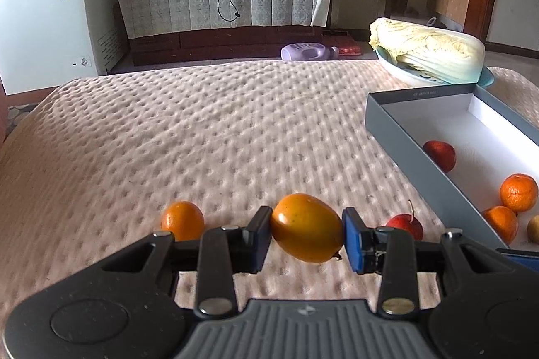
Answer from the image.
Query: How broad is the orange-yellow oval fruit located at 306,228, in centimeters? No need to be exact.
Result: 4 cm
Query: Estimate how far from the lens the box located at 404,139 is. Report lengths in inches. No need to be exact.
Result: 11 in
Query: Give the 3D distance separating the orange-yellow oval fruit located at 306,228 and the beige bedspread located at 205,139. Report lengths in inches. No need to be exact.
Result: 9 in
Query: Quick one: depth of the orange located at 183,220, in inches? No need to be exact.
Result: 8 in
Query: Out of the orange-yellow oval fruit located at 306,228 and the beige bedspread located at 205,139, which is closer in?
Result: The orange-yellow oval fruit
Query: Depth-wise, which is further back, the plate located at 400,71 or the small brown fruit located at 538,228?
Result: The plate
